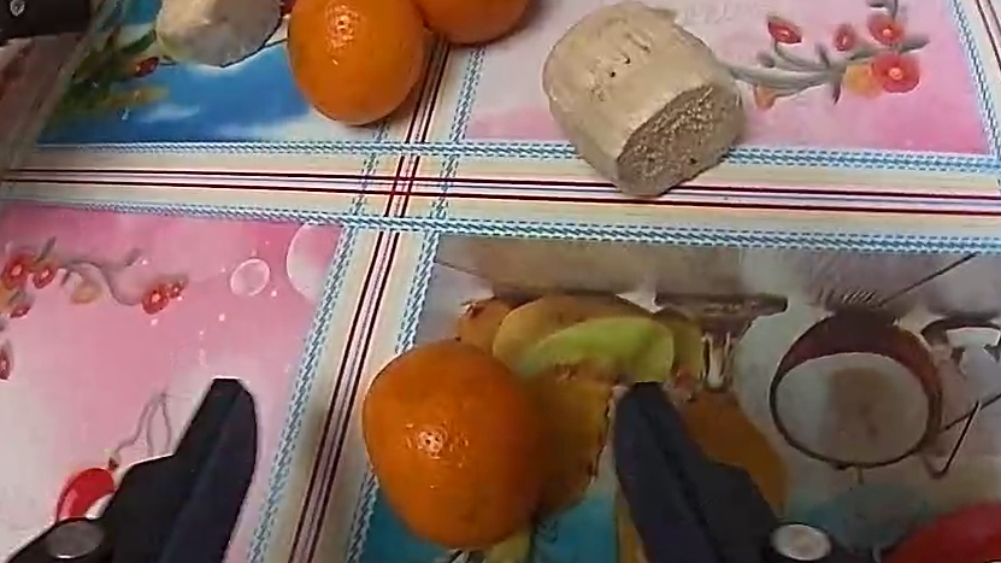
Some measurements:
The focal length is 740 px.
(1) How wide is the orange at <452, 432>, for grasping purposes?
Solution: 3 centimetres
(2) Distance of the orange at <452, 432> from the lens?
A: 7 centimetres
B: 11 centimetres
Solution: B
